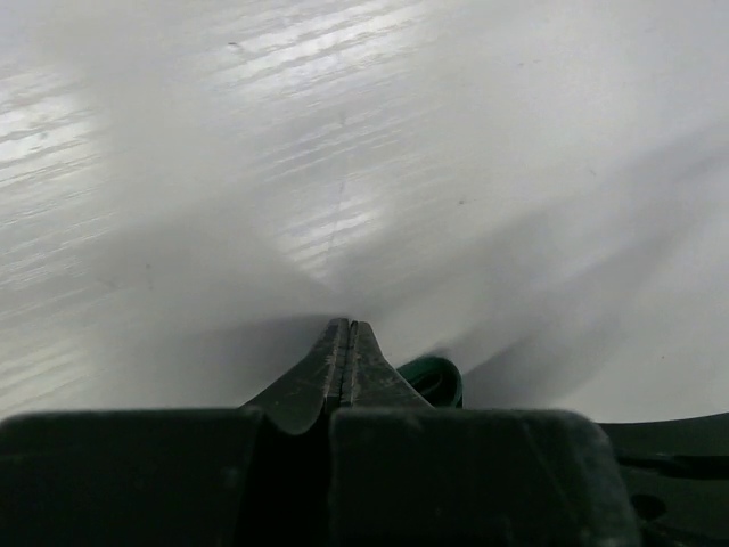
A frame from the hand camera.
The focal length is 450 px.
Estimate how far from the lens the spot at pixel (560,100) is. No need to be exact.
It's roughly 0.16 m from the lens.

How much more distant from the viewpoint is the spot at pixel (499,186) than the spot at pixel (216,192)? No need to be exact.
It's 0.04 m farther away.

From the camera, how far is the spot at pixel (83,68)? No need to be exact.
Approximately 0.10 m.

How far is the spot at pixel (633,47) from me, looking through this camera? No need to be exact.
It's 0.16 m away.

